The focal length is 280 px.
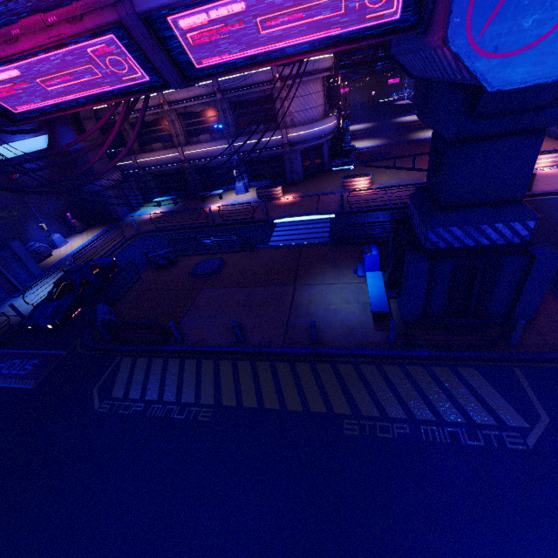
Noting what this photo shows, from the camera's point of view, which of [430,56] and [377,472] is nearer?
[430,56]

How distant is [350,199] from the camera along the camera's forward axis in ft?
68.4

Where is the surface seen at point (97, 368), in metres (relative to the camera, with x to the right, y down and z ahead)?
(-7.54, 3.71, 11.58)

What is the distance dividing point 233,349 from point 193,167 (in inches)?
872

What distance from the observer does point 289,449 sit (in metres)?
7.75

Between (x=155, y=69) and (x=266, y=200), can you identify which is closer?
(x=155, y=69)

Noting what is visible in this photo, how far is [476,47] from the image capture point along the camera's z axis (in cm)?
402

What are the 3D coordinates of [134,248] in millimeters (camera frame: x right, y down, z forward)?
(-10901, -2338, 21078)

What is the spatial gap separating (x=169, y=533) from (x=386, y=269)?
1200cm

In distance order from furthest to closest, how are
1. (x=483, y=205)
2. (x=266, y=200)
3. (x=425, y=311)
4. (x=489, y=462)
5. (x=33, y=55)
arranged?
(x=266, y=200), (x=425, y=311), (x=483, y=205), (x=489, y=462), (x=33, y=55)

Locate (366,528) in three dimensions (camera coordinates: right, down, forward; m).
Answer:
(1.93, 5.51, 6.16)

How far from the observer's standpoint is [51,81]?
605 cm

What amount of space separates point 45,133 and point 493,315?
3216cm

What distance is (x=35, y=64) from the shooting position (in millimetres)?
5641

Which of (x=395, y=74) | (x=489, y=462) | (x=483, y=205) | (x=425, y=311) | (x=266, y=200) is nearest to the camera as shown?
(x=489, y=462)

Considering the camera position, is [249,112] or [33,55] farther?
[249,112]

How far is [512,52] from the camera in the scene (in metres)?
3.99

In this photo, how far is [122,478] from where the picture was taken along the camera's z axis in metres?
7.91

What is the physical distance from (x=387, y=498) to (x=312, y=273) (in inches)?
366

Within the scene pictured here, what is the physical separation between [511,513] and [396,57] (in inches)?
473

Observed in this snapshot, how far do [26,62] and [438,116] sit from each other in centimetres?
930

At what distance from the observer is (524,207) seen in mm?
8016

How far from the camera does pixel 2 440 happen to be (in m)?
9.59
